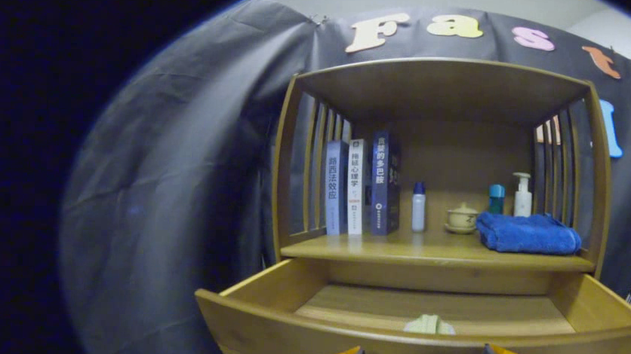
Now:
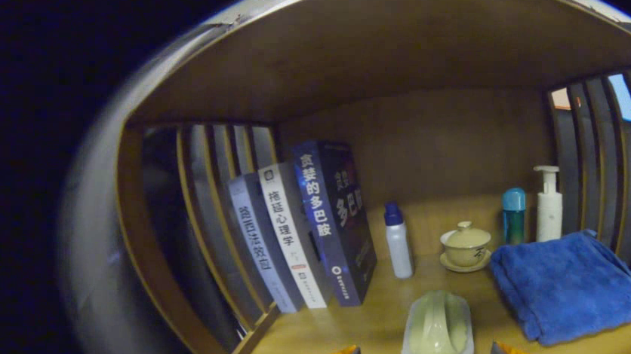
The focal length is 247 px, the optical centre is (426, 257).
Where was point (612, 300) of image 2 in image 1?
[548, 232]
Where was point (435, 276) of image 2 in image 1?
[437, 232]
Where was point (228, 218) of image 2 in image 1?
[322, 162]
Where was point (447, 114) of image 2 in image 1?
[465, 138]
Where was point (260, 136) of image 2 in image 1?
[346, 125]
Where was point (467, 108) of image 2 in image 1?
[479, 135]
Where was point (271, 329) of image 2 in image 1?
[317, 236]
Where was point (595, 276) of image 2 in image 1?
[539, 224]
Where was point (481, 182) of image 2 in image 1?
[479, 183]
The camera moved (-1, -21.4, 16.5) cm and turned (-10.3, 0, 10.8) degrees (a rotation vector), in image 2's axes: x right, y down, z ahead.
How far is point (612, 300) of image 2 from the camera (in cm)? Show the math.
In image 1: (548, 232)
Lens distortion: too large to triangulate
Depth ≈ 21.2 cm
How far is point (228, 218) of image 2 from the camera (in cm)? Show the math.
In image 1: (322, 162)
Lens distortion: too large to triangulate
Depth ≈ 26.8 cm
